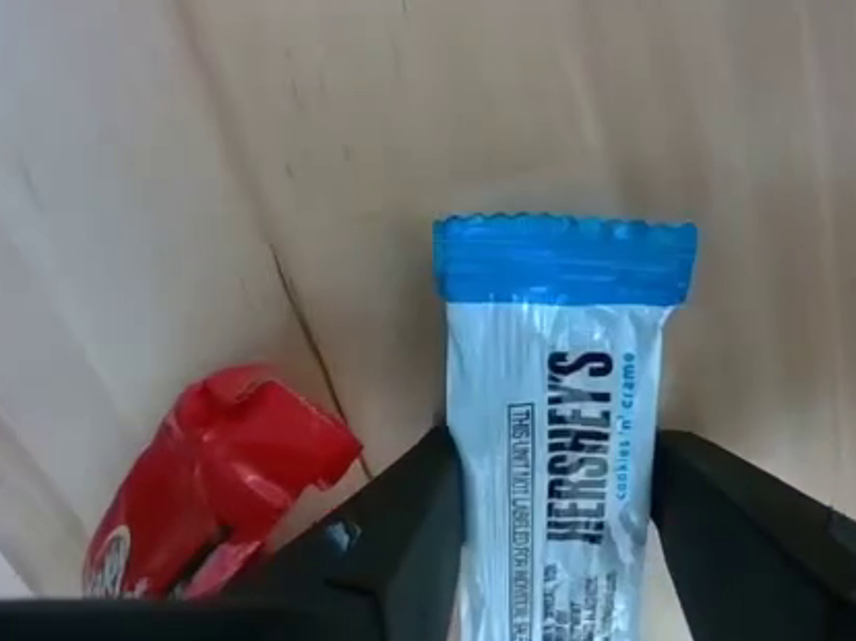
Which would a vertical shutter slit moving right-to-left across the frame expose last, the blue-and-white bar near (557, 486) or the red candy near (207, 499)?
the red candy

If this photo were mirrored left-to-right, would the red candy near (207, 499) appear on the left or right of the blue-and-white bar near (557, 486)?
right

